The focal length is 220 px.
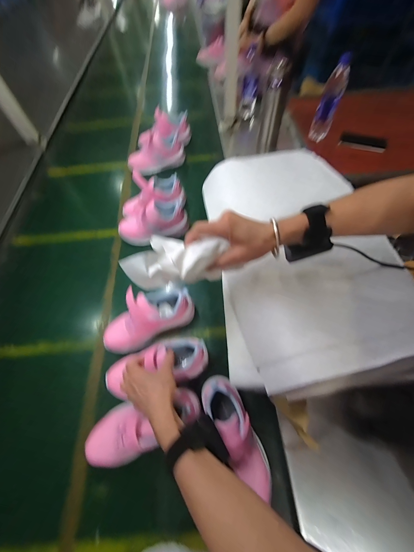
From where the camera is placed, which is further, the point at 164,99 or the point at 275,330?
the point at 164,99

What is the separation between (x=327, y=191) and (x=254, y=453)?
60.2 cm

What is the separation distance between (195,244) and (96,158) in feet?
3.520

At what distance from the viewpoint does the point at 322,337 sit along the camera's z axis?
0.339 metres

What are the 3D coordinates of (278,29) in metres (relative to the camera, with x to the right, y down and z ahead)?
(0.327, -1.130, 1.014)

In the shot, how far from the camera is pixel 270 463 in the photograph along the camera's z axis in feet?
1.320

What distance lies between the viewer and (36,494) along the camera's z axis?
1.540 ft

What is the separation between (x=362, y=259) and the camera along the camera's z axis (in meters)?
0.398

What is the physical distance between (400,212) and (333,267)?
0.444 ft

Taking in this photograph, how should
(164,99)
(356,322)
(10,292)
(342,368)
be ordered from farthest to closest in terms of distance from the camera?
(164,99), (10,292), (356,322), (342,368)

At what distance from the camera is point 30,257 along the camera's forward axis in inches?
25.88

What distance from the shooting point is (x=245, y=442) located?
370mm

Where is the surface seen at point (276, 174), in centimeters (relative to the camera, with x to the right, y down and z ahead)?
(18.5, -26.9, 58.8)

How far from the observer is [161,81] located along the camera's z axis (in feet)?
4.941

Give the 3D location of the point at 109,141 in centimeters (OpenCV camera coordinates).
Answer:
(-48.0, -66.3, 109.4)

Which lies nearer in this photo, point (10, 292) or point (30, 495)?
point (30, 495)

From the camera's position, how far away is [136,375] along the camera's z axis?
1.209 ft

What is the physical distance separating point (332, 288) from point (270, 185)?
1.175ft

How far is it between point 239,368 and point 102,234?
23.75 inches

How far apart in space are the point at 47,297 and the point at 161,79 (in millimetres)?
1640

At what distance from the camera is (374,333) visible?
0.340 metres

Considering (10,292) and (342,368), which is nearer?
(342,368)

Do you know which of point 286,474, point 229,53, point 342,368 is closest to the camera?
point 342,368
